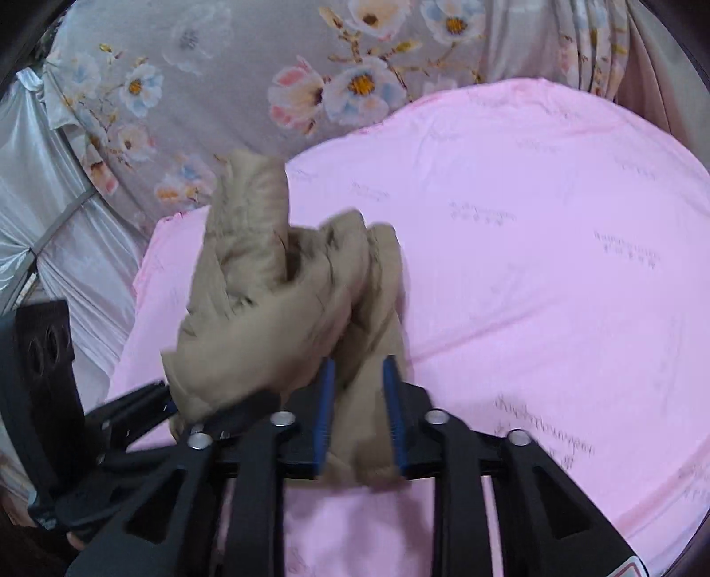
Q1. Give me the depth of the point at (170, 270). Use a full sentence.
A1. Along the camera's viewing axis, the point at (170, 270) is 668 millimeters out.

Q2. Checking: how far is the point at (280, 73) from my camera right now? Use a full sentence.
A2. Seen from the camera, the point at (280, 73) lies at a depth of 493 millimeters.

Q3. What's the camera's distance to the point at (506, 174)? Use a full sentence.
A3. Along the camera's viewing axis, the point at (506, 174) is 356 millimeters out.

